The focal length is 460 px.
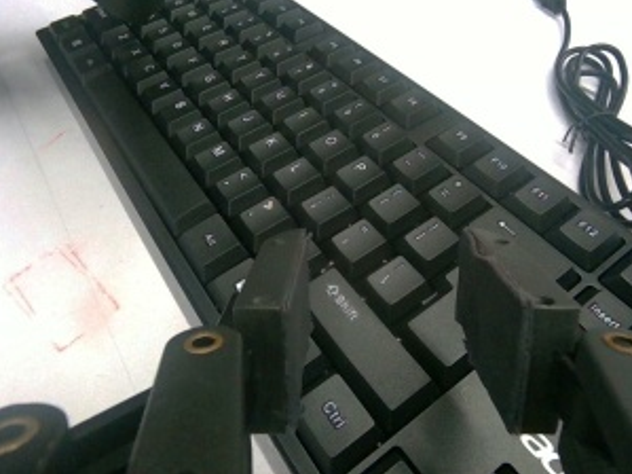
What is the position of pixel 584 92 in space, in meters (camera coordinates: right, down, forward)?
(0.124, -0.067, 0.204)

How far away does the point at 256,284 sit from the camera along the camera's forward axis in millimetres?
79

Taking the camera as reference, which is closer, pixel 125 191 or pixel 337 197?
pixel 337 197

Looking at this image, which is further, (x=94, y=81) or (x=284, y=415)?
(x=94, y=81)

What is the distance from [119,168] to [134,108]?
0.033m

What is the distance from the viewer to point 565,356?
69mm

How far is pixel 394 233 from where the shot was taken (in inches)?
5.97

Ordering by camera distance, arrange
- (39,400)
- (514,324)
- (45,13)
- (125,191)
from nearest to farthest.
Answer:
(514,324) → (39,400) → (125,191) → (45,13)

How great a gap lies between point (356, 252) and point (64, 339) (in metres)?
0.104

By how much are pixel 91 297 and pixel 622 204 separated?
0.635 feet

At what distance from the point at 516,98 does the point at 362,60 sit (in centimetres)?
8.0

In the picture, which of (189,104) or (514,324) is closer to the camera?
(514,324)

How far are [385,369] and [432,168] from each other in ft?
0.250

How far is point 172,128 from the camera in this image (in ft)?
0.646

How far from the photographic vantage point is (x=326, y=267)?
14.8 cm

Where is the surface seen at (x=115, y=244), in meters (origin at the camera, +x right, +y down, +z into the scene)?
(-0.078, 0.003, 0.185)

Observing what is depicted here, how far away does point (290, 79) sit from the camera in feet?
0.684

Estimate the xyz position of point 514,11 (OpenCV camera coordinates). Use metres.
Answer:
(0.120, -0.136, 0.271)

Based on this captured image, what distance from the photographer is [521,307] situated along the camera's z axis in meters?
0.070

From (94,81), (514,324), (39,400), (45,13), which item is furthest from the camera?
(45,13)

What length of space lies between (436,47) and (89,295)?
0.212m

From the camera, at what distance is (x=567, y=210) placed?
0.490ft

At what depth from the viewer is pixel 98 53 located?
239 mm
